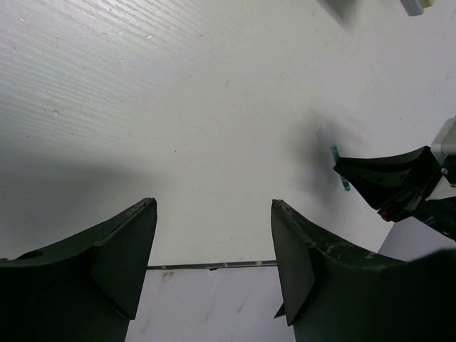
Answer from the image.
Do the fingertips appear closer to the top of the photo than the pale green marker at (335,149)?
No
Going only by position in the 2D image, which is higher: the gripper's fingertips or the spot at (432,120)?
The spot at (432,120)
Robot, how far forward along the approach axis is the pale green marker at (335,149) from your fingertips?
198 mm
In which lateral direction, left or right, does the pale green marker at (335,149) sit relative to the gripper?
Right
